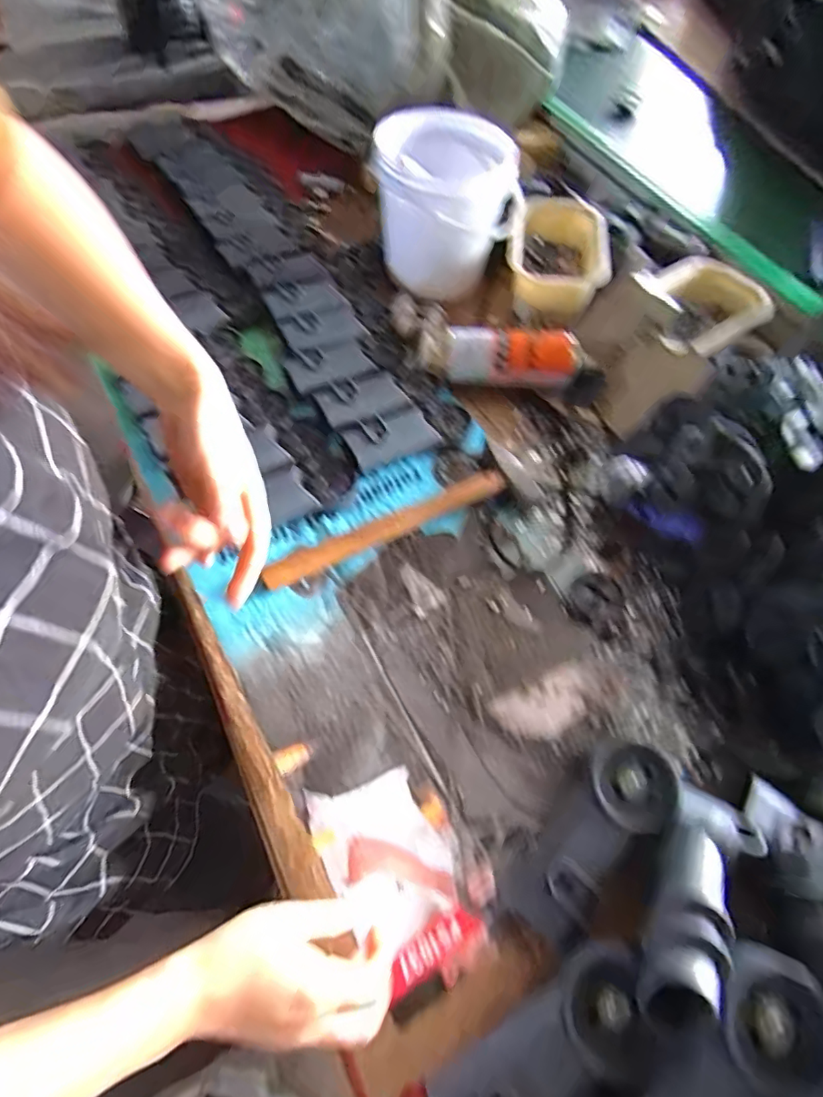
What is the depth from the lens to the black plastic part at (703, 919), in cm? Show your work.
Edges: (725, 802), (665, 1028)
Actual span parallel to the image plane ~ 16.1 cm
Span in pixels = sqrt((725 - 665)**2 + (1028 - 802)**2) = 234 px
Focal length ~ 530 px
Depth = focal length * actual span / span in pixels = 530 * 16.1 / 234 = 36.5 cm
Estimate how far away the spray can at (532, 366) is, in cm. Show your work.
Edges: (443, 348), (604, 375)
Actual span parallel to the image plane ~ 20.6 cm
Span in pixels = sqrt((604 - 443)**2 + (375 - 348)**2) = 163 px
Depth = focal length * actual span / span in pixels = 530 * 20.6 / 163 = 67.0 cm
